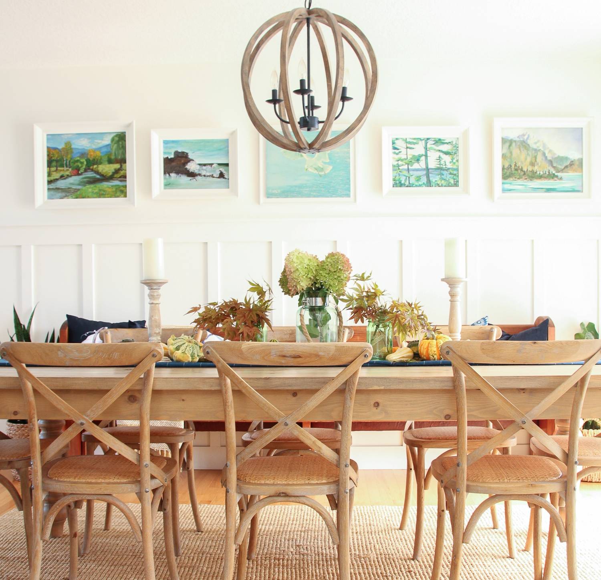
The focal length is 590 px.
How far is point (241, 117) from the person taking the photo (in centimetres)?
395

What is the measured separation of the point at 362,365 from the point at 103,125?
2.96m

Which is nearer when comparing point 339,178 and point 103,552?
point 103,552

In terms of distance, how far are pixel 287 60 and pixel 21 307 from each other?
3038 millimetres

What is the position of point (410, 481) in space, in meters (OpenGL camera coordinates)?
(0.46, -0.80, -2.44)

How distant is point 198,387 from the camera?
1650 millimetres

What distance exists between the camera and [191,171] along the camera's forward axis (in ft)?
12.9

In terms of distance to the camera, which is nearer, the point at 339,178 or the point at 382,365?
the point at 382,365

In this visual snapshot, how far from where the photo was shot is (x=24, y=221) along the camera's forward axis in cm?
399

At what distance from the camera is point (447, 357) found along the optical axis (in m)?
1.56

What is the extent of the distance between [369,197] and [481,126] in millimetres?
888

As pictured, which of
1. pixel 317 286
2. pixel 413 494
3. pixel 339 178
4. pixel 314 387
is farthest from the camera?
pixel 339 178

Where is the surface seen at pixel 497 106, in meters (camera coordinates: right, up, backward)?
(1.32, 1.23, -3.95)

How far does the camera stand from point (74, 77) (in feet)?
13.1

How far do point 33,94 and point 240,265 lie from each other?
1.84 metres

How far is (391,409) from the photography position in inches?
66.2

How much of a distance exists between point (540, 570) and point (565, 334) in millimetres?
2338

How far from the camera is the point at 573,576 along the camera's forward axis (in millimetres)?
1658

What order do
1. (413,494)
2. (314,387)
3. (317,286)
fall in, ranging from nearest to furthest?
1. (314,387)
2. (317,286)
3. (413,494)

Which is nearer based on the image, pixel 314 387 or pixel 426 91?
pixel 314 387

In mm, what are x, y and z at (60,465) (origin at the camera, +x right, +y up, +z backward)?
(-731, -535, -1789)

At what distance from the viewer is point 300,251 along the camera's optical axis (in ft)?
6.50

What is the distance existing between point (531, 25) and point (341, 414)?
114 inches
